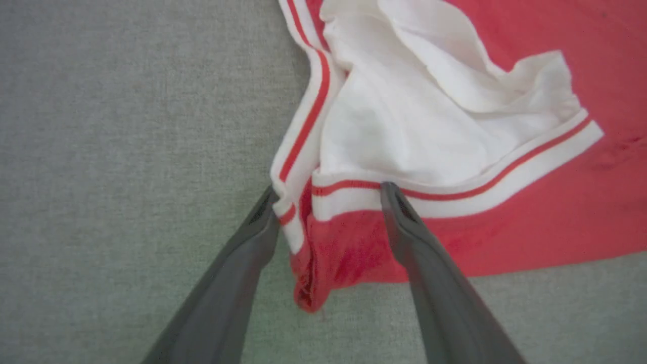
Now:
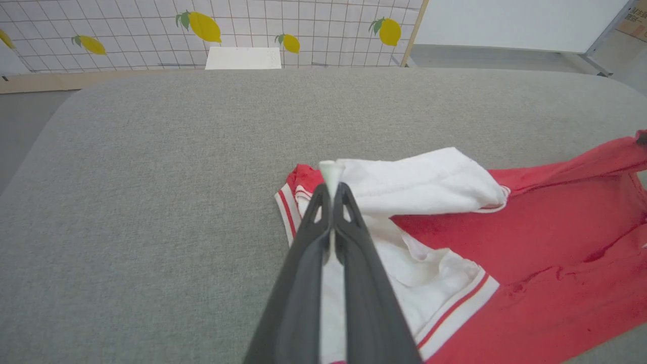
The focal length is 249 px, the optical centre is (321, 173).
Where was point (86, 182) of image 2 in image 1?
out of view
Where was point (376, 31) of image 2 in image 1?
out of view
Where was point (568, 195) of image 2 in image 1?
out of view
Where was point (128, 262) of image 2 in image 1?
[60, 48]
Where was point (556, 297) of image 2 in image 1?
out of view
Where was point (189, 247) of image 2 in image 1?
[142, 33]
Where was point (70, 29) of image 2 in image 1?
out of view
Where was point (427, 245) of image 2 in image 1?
[501, 67]
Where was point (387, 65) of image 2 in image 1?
out of view
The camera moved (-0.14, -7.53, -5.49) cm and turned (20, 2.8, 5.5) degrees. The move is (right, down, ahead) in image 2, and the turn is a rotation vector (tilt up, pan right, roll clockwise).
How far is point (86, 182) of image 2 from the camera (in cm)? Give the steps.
In image 1: out of view, so can't triangulate
Depth by eye ≈ 22.4 cm
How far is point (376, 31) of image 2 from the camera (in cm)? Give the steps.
In image 1: out of view, so can't triangulate
Depth by eye ≈ 76.2 cm
